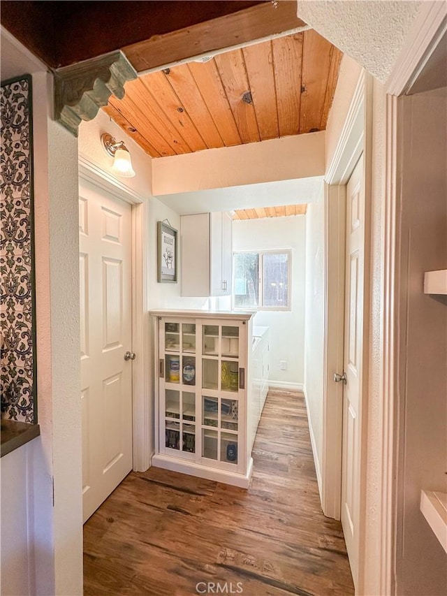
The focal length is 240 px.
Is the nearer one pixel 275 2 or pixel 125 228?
pixel 275 2

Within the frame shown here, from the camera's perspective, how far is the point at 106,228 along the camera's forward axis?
159 cm

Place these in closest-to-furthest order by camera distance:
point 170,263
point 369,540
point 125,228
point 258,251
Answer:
1. point 369,540
2. point 125,228
3. point 170,263
4. point 258,251

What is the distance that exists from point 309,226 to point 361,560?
9.27ft

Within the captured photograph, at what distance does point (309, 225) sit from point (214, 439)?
7.98 ft

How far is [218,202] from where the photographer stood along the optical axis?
199 cm

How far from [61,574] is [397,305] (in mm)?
1322

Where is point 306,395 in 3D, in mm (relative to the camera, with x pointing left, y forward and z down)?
(-1001, 2912, 1164)

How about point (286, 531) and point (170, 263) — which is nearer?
point (286, 531)

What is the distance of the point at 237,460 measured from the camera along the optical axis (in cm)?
177

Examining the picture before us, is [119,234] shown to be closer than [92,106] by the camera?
No

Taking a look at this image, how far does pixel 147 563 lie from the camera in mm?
1222

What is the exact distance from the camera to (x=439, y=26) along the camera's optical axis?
1.31ft

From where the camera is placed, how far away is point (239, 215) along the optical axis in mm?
3529

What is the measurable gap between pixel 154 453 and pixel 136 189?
2.03m

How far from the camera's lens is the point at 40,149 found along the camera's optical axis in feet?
2.55

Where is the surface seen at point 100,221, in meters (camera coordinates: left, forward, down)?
(0.78, 1.53, -0.48)

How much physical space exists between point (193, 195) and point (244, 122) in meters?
0.61

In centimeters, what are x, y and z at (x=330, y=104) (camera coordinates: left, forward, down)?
(-57, 130, -104)

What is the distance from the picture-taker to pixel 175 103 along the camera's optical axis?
1.31 metres

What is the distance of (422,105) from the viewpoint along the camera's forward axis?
541 millimetres

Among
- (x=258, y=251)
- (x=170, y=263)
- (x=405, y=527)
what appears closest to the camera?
(x=405, y=527)

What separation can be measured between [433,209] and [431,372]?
36 centimetres
